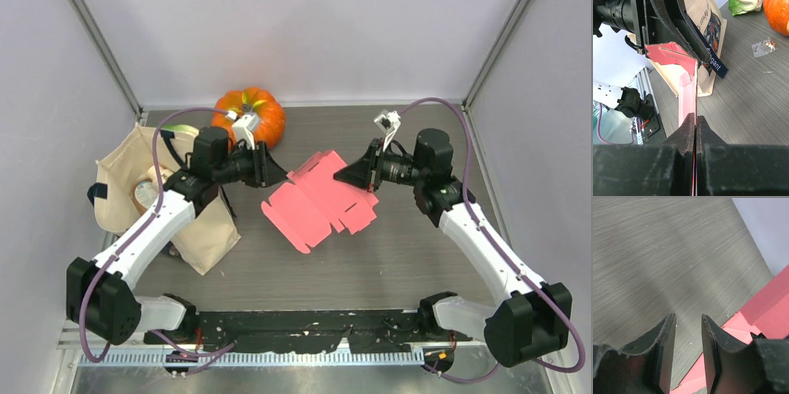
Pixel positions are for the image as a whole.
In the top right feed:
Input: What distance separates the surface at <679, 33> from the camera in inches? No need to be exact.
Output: Roughly 9 inches
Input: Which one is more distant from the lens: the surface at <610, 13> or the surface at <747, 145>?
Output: The surface at <610, 13>
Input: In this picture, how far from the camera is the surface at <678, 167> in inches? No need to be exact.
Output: Roughly 2 inches
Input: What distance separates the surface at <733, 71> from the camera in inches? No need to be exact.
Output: Roughly 20 inches
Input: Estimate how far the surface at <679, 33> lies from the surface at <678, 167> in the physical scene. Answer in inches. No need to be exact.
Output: Roughly 8 inches
